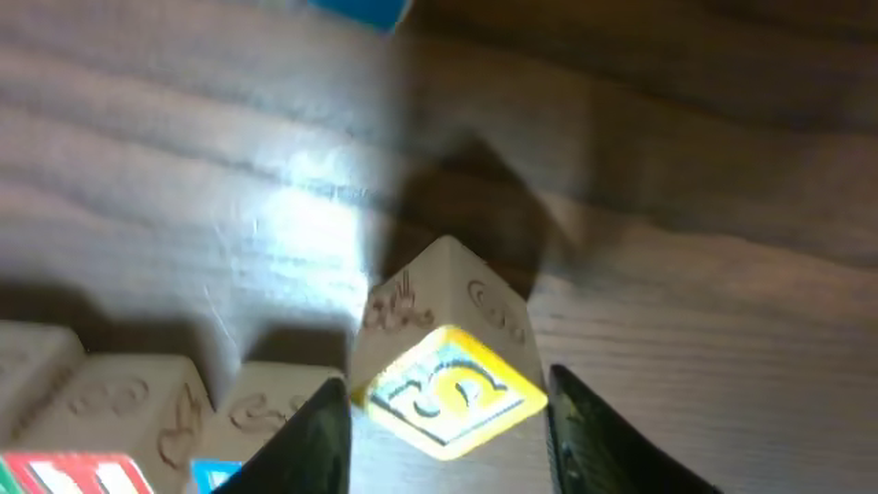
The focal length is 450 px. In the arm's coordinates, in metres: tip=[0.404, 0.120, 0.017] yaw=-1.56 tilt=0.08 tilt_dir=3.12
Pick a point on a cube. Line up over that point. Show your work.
Cube: at (442, 323)
Going straight down, the gripper lands at: (433, 408)
Error right in the image ≈ 0.001 m
Error up in the image ≈ 0.025 m
Image right, in the arm's axes = (cos(yaw), sin(yaw)) = (cos(-1.56), sin(-1.56)) = (0.011, -1.000)
Image up, in the arm's axes = (-sin(yaw), cos(yaw)) = (1.000, 0.011)
Move = error right × image right + error up × image up = 0.001 × (0.011, -1.000) + 0.025 × (1.000, 0.011) = (0.025, -0.001) m
Goal = tip + move = (0.404, 0.120) + (0.025, -0.001) = (0.429, 0.119) m
Distance to move = √(0.025² + (-0.001)²) = 0.025 m
Lined up already (within 0.02 m)? 0.025 ≥ 0.02, so no
